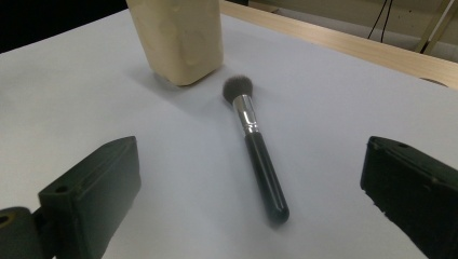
[request] What's the length of the vector from the black makeup brush near (x=238, y=90) to the black handle near (x=275, y=205) (cm)? Round it.
[reply] It comes to 13 cm.
[request] So how long's the black handle near (x=275, y=205) (cm)? Round it.
[reply] I'd guess 8 cm.
[request] Out of the black makeup brush near (x=238, y=90) and the black handle near (x=275, y=205), which one is the farther away?
[reply] My answer is the black makeup brush.
